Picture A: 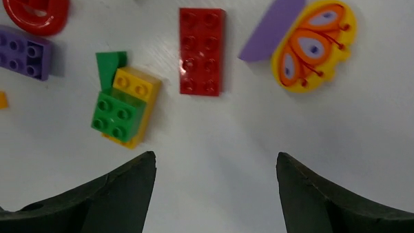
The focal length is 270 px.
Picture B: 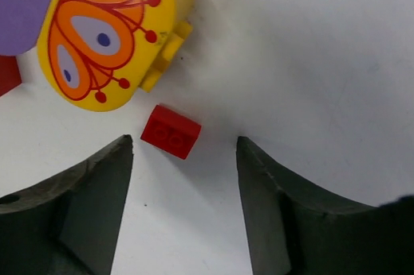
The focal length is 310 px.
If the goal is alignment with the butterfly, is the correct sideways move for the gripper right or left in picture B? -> left
